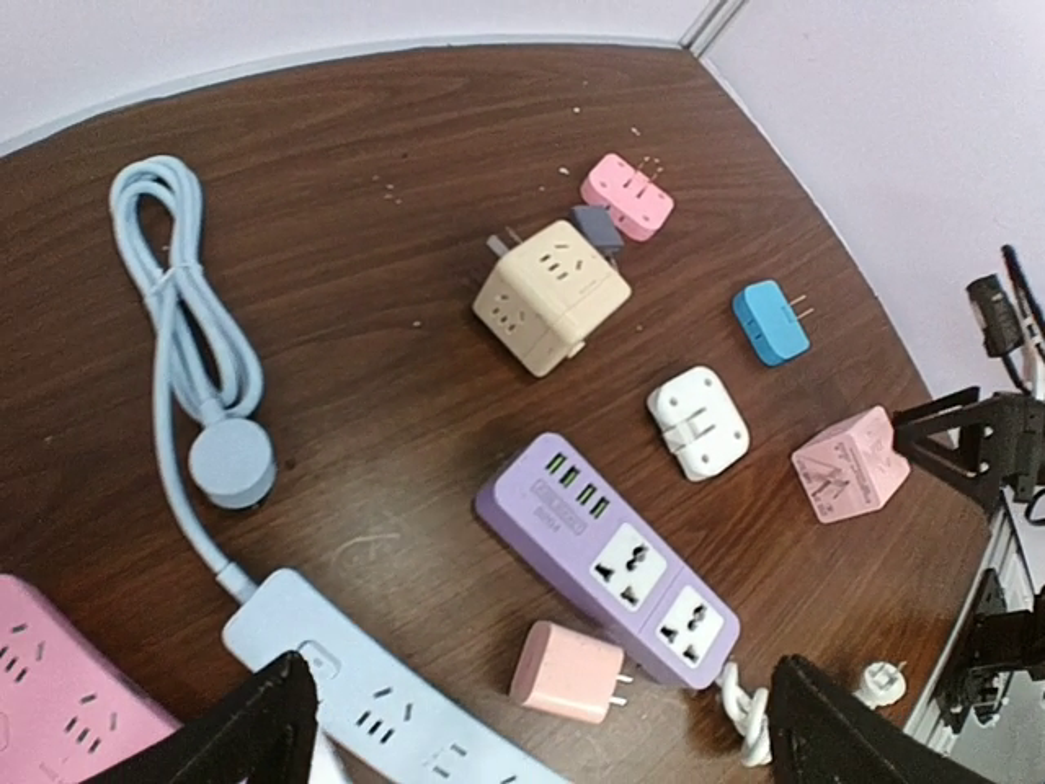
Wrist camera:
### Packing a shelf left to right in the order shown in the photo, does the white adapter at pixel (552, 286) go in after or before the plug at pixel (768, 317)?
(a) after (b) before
(b) before

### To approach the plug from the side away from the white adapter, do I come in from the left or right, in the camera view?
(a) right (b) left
(a) right

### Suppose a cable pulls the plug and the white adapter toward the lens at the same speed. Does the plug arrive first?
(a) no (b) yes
(a) no

